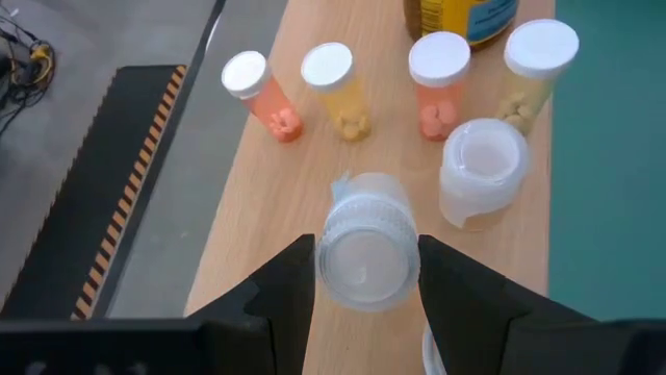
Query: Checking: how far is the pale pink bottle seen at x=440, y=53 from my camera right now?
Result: 14.8 centimeters
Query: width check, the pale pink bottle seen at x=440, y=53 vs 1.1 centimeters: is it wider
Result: yes
